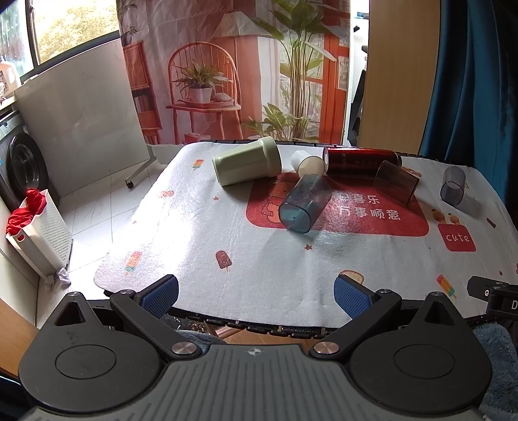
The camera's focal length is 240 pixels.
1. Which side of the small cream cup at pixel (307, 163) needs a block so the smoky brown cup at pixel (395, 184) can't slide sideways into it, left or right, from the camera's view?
right
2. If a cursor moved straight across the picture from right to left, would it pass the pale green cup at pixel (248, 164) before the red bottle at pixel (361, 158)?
no
